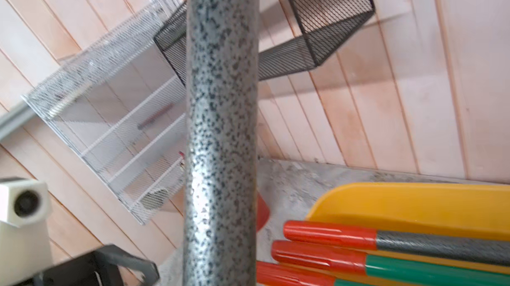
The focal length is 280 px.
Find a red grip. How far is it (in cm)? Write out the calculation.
Pixel: (320, 233)
Edges: (284, 229), (376, 239)
Size in pixels = √((376 - 284)² + (239 - 229)²) = 93 px
Physical size ≈ 10.9 cm
Depth = focal length · physical size / size in pixels = 280 · 10.9 / 93 = 32.8 cm
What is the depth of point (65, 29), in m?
0.586
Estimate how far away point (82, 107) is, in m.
0.518
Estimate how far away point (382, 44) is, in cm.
40.4
